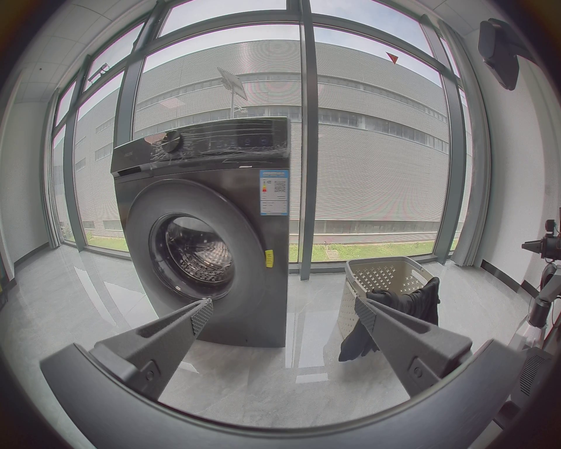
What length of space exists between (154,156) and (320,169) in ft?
2.975

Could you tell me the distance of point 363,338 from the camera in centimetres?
39.5

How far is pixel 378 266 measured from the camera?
64.0 cm

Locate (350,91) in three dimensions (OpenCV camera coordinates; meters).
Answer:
(0.480, -0.907, 0.768)

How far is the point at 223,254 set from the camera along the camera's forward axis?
0.457 m

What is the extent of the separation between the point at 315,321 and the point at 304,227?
536 millimetres

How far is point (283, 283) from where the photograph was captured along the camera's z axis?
0.430 metres

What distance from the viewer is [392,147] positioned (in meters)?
0.897

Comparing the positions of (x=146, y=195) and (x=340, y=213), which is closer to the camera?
(x=146, y=195)

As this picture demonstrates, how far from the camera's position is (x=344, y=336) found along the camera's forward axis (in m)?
0.569

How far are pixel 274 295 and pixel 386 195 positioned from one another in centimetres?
110.3

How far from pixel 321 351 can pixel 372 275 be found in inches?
16.68

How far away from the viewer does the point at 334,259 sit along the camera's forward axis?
116.8 cm

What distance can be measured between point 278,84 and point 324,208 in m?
0.913

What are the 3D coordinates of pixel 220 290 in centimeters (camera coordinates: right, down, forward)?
(-19.8, 21.9, 45.9)

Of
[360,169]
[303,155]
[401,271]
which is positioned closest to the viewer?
[401,271]

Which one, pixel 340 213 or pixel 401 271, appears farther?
pixel 340 213

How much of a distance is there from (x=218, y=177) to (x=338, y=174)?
2.836ft

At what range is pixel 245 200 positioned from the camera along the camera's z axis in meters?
0.355

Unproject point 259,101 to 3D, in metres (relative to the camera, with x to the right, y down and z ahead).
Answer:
(-0.137, -0.798, 0.816)

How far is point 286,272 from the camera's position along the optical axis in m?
0.417

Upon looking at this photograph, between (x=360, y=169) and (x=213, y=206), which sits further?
(x=360, y=169)

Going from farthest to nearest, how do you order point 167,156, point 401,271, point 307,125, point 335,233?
point 335,233
point 307,125
point 401,271
point 167,156
